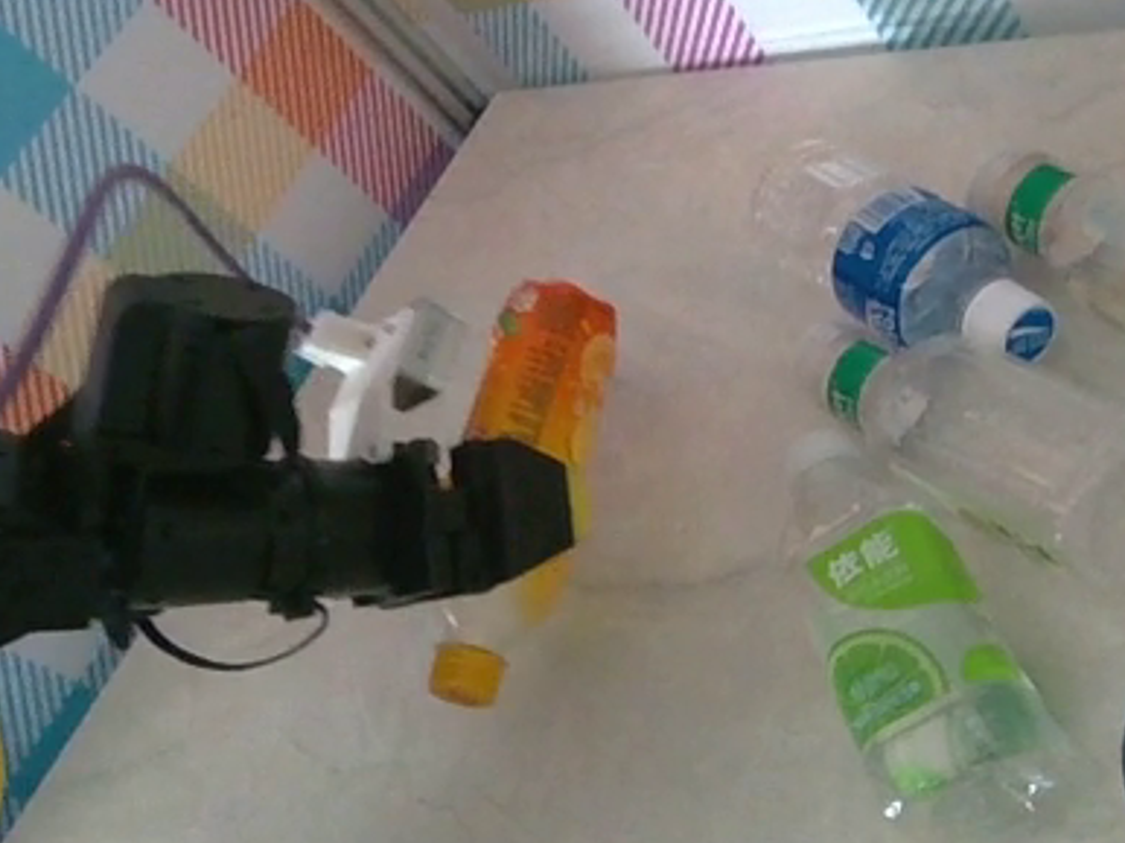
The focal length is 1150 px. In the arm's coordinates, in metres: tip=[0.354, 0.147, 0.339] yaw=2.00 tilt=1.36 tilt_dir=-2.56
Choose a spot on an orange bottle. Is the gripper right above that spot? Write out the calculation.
Orange bottle: pixel (549, 357)
Going straight down, the gripper lands: below the image
Error right in the image ≈ -0.170 m
Error up in the image ≈ 0.333 m
Image right, in the arm's axes = (cos(yaw), sin(yaw)) = (cos(2.00), sin(2.00)) = (-0.416, 0.909)
Image up, in the arm's axes = (-sin(yaw), cos(yaw)) = (-0.909, -0.416)
Move = error right * image right + error up * image up = -0.170 * (-0.416, 0.909) + 0.333 * (-0.909, -0.416) = (-0.232, -0.293) m
Target = tip + move = (0.354, 0.147) + (-0.232, -0.293) = (0.122, -0.146) m
Distance to move = sqrt((-0.232)^2 + (-0.293)^2) = 0.374 m
Lined up (within 0.02 m)? 0.374 >= 0.02, so no
